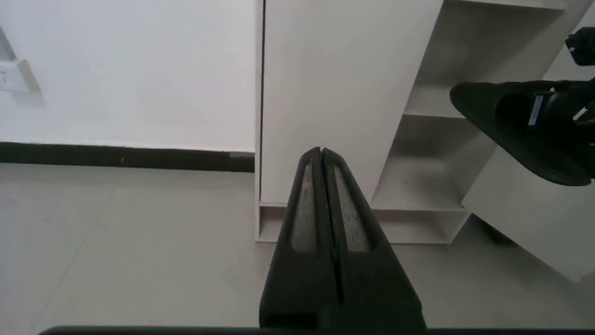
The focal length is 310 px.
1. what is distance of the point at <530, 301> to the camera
49.6 centimetres.
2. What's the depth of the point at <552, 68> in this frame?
33.8 centimetres.
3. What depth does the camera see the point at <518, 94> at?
24.0 centimetres.
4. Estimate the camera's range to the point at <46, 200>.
53.0 centimetres.
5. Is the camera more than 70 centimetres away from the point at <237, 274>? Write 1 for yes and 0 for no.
0
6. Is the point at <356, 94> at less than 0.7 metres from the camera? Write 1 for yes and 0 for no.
1
